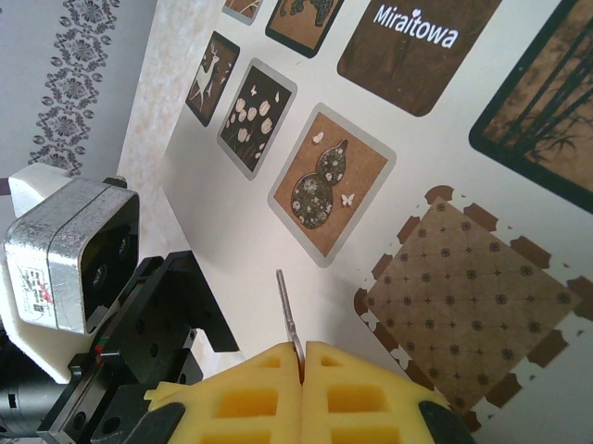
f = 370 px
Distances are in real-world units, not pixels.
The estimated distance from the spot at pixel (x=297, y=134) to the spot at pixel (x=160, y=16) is 517 mm.
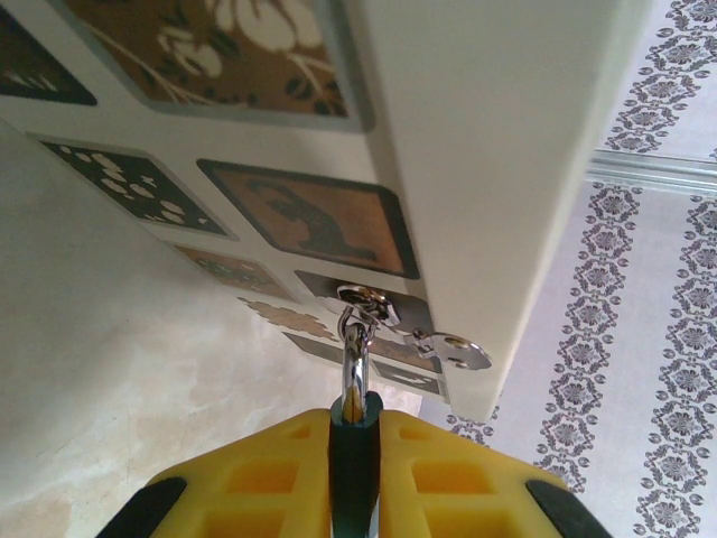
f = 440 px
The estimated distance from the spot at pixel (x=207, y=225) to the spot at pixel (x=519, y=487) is 68 mm.
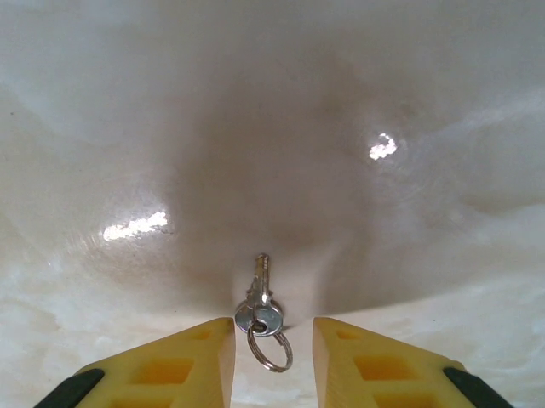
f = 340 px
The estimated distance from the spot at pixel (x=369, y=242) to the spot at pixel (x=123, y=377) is 61 mm.
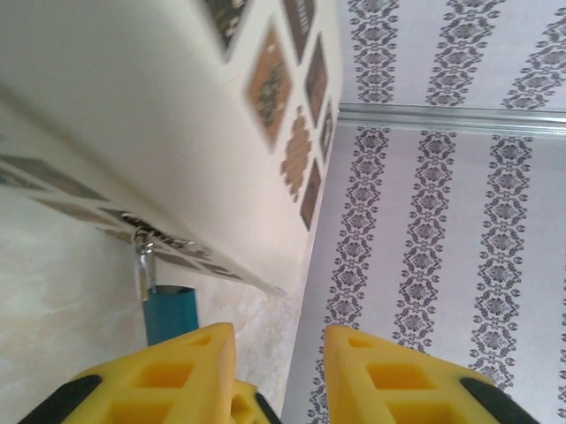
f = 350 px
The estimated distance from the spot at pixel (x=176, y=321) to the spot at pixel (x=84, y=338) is 77 mm.
